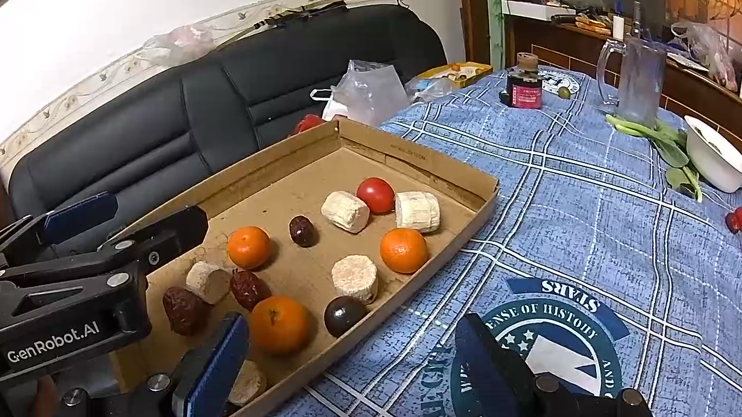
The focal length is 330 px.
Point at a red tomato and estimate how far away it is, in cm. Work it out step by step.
Location: (374, 190)
Edge pixels: (364, 180), (391, 210)
Apparent size = sqrt((391 - 364)^2 + (210 - 180)^2) = 40 px
True size: about 3.4 cm
Depth = focal length * true size / apparent size = 330 * 3.4 / 40 = 28.1 cm
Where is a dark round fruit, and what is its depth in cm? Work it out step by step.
Location: (345, 311)
Edge pixels: (326, 327), (358, 300)
Apparent size = sqrt((358 - 326)^2 + (327 - 300)^2) = 42 px
True size: about 2.5 cm
Depth = focal length * true size / apparent size = 330 * 2.5 / 42 = 19.6 cm
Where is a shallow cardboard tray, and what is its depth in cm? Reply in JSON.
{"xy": [286, 180], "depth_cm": 33.3}
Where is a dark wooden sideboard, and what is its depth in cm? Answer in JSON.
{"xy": [568, 47], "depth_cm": 80.3}
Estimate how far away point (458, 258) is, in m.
0.239
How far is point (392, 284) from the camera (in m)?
0.225
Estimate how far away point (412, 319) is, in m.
0.204
